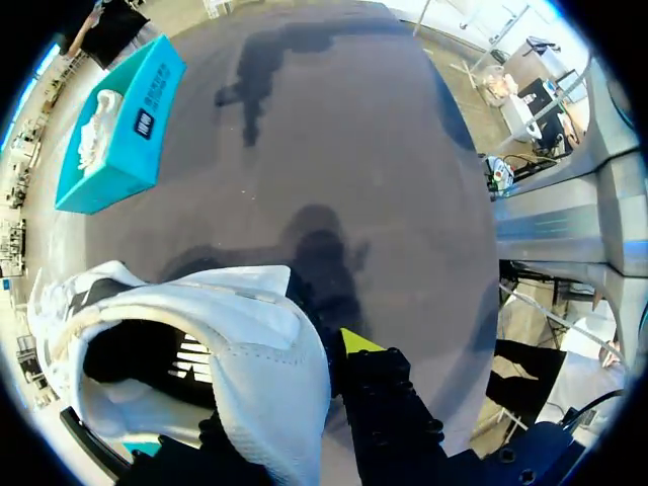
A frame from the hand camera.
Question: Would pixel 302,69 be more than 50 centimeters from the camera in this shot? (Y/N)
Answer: N.

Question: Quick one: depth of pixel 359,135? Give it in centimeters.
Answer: Relative to the camera, pixel 359,135 sits at a depth of 32.0 centimeters.

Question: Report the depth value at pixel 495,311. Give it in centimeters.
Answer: The z-distance from the camera to pixel 495,311 is 32.1 centimeters.

